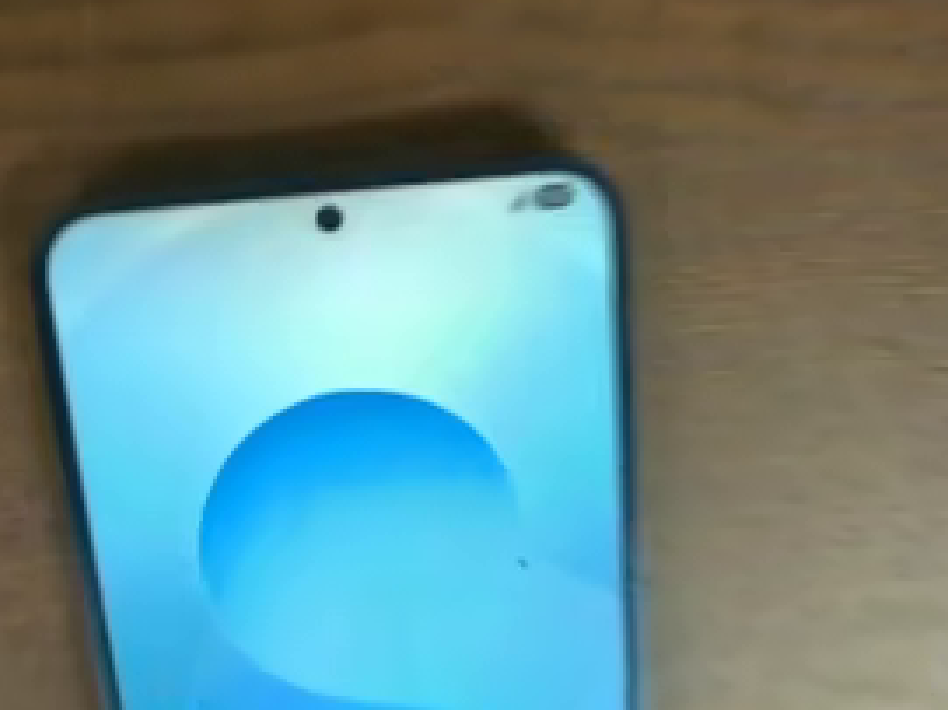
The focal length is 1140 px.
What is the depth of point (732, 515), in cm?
17.0
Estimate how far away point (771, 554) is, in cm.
17.2
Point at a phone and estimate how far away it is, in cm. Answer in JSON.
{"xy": [337, 361], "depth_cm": 14.7}
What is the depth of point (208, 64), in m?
0.145
